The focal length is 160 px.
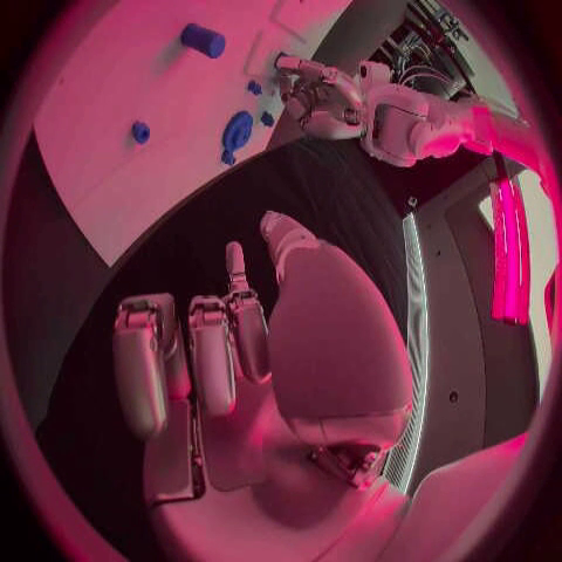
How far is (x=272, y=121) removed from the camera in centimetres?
24.1

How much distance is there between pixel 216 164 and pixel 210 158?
2.7cm

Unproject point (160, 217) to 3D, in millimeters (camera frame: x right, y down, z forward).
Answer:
(-182, -80, 201)

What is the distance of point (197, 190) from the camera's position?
248 mm

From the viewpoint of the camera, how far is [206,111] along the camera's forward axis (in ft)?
0.450

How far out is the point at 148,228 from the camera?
187mm

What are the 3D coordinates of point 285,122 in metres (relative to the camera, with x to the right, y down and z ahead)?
(0.021, -0.324, 0.326)

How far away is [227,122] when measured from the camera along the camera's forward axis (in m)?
0.183

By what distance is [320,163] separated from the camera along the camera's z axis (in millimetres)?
1156

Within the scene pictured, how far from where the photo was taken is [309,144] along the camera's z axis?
1.171 meters

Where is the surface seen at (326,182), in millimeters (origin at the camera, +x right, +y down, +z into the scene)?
(384, -619, 1110)

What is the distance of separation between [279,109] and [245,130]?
0.123 meters

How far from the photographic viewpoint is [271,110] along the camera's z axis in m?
0.241

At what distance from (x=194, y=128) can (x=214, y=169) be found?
0.353 ft

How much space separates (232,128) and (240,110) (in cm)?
2.8

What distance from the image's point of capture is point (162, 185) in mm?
161
